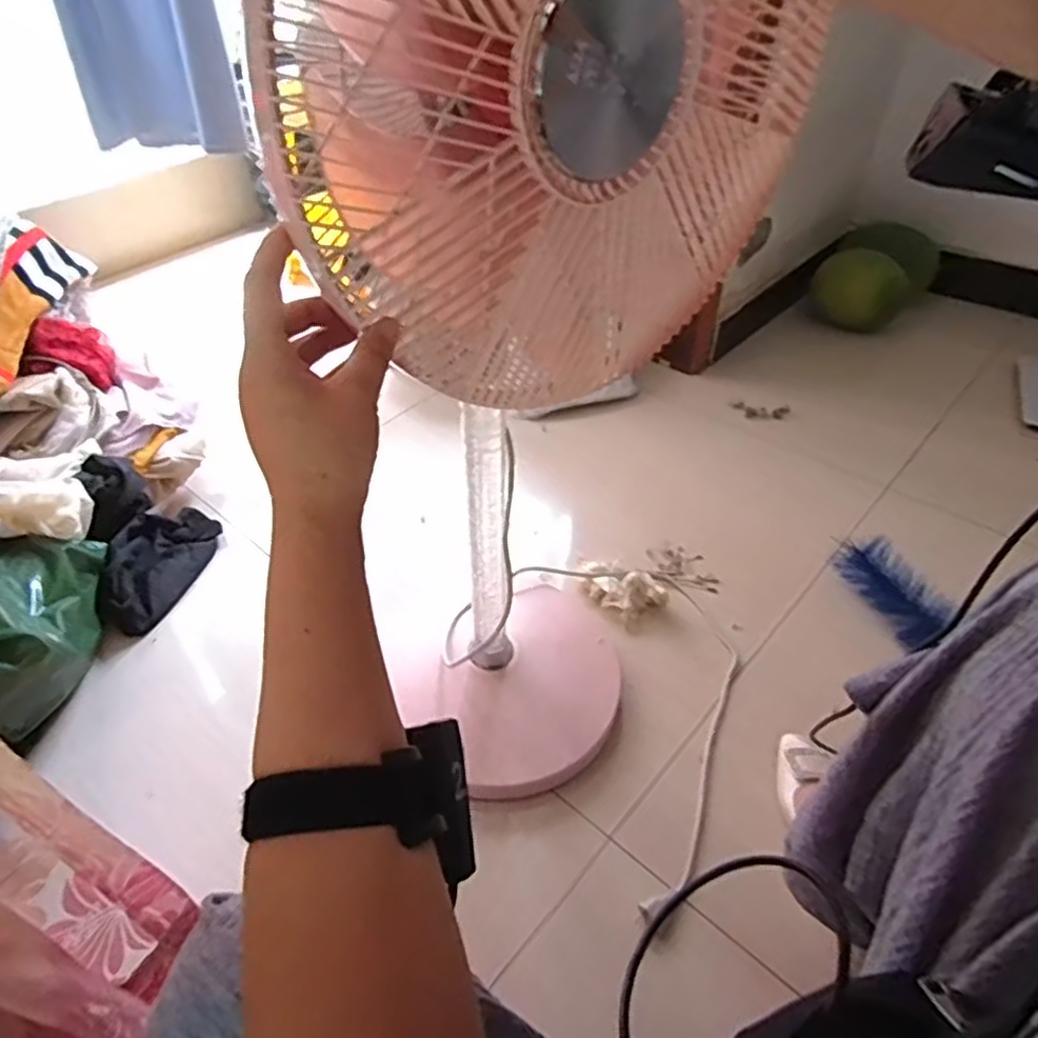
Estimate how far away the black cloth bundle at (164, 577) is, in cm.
109.0
